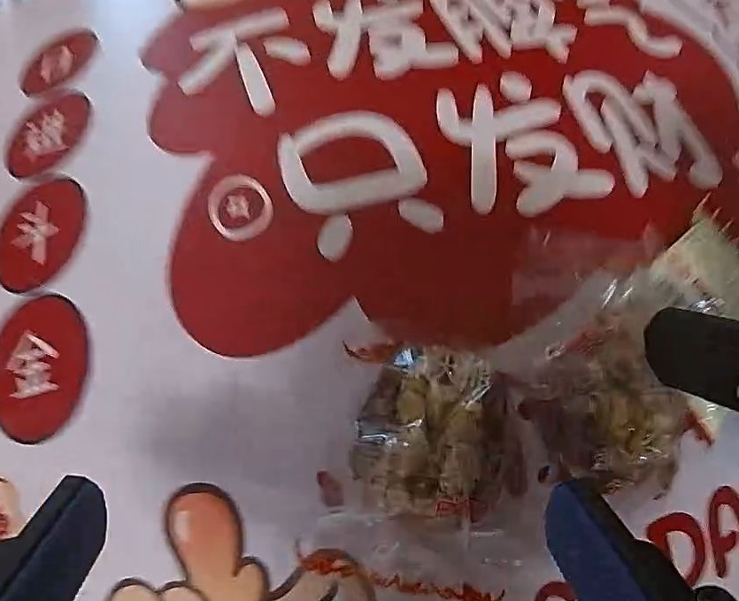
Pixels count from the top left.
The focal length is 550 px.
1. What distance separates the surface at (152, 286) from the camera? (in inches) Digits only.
7.8
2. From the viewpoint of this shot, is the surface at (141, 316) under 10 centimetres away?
No.
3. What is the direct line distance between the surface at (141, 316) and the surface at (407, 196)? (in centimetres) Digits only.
11.2
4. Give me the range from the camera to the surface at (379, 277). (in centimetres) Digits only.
19.6
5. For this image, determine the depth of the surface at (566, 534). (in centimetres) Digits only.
10.2
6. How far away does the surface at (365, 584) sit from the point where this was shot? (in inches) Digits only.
5.9
